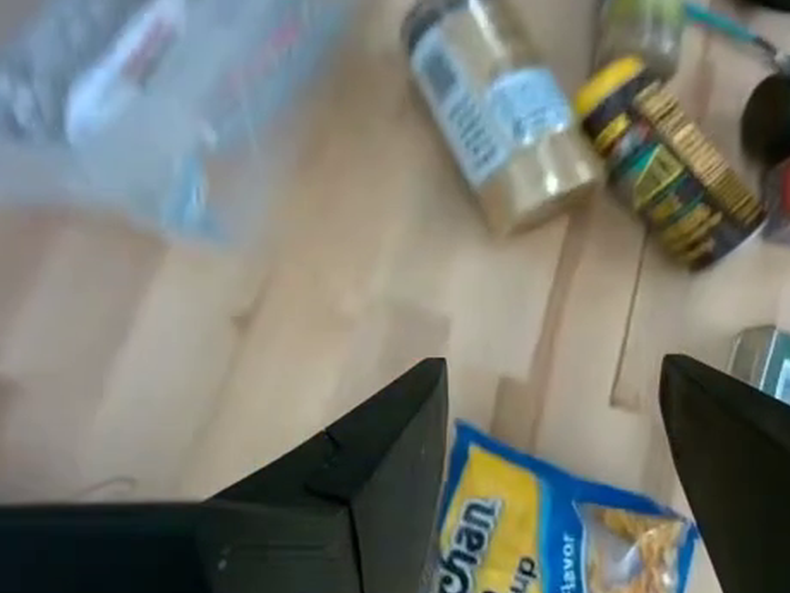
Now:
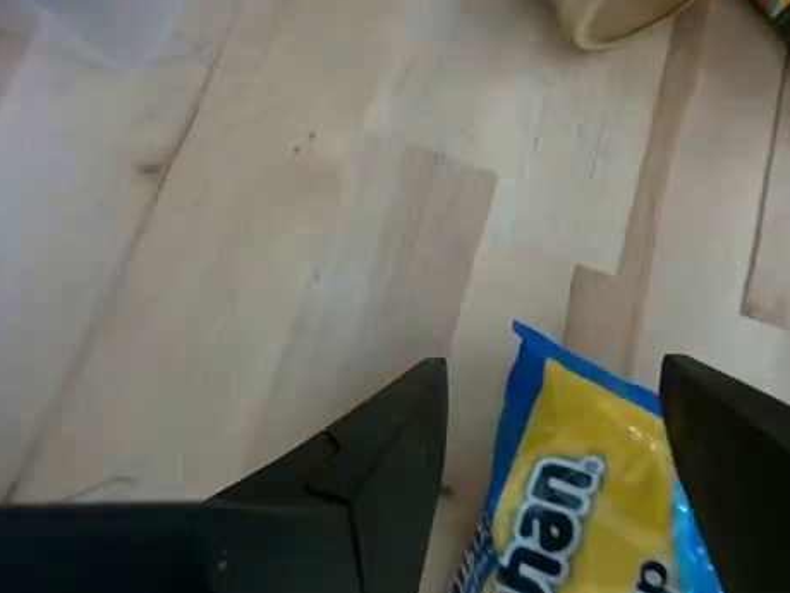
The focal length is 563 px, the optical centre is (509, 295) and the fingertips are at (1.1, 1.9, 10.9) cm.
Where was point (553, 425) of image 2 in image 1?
[475, 481]
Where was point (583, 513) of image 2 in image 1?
[490, 529]
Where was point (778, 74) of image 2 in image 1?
[640, 246]
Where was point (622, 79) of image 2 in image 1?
[532, 255]
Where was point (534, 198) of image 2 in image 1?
[475, 334]
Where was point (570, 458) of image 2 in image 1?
[483, 499]
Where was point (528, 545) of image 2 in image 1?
[459, 548]
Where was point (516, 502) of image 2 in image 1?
[452, 524]
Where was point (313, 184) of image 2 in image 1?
[337, 327]
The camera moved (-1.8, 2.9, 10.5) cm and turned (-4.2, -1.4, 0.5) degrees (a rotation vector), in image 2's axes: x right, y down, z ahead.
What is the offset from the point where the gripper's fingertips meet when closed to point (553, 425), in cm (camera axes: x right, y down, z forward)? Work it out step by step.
In image 1: (475, 481)
Lens distortion: small
Without the rotation = (475, 481) rotated by (4.2, 1.4, -0.5) degrees = (491, 436)
Shift in x = 491 - 553 = -62 px
Pixels from centre = 491 - 509 = -18 px
Depth = (focal length × move right - pixels from centre × move ahead) / shift = (563 × (-1.8) - (-18) × 10.5) / (-62) = (-1013.4 - (-189)) / (-62) = -824.4 / (-62) = 13.3 cm
Right of the camera = (x - centre x) × depth / focal length = (553 - 509) × 13.3 / 563 = 1.0 cm
Down from the camera = (y - centre y) × depth / focal length = (425 - 295) × 13.3 / 563 = 3.1 cm
From the fingertips = (right, down, depth) - fingertips = (1.0, 3.1, 13.3) - (1.1, 1.9, 10.9) = (-0.1, 1.2, 2.4) cm
Would the fingertips close on that exact spot? no
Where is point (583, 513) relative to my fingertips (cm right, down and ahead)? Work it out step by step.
In image 1: (490, 529)
Lens distortion: small
Without the rotation = (490, 529) rotated by (4.2, 1.4, -0.5) degrees = (506, 482)
Shift in x = 506 - 583 = -77 px
Pixels from centre = 506 - 509 = -3 px
Depth = (focal length × move right - pixels from centre × move ahead) / shift = (563 × (-1.8) - (-3) × 10.5) / (-77) = (-1013.4 - (-31.5)) / (-77) = -981.9 / (-77) = 12.8 cm
Right of the camera = (x - centre x) × depth / focal length = (583 - 509) × 12.8 / 563 = 1.7 cm
Down from the camera = (y - centre y) × depth / focal length = (513 - 295) × 12.8 / 563 = 5.0 cm
From the fingertips = (right, down, depth) - fingertips = (1.7, 5.0, 12.8) - (1.1, 1.9, 10.9) = (0.6, 3.1, 1.9) cm
Would the fingertips close on that exact spot? no
